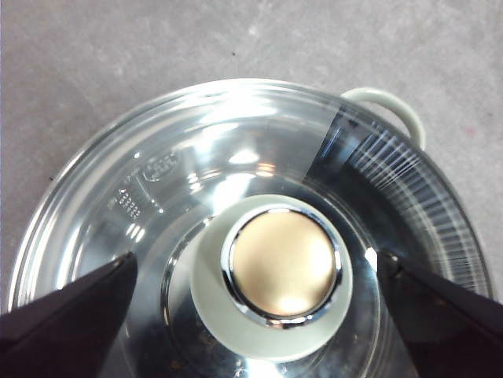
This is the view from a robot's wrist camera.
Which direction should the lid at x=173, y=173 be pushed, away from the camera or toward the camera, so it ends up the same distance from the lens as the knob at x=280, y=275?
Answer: toward the camera
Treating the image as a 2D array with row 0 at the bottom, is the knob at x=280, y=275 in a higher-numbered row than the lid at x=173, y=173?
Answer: no
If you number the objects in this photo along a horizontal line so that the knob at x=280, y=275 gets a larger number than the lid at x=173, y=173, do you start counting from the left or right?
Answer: left
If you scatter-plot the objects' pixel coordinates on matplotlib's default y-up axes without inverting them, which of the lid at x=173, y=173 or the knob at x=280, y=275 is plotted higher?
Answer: the knob
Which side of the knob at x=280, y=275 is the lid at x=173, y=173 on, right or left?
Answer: left
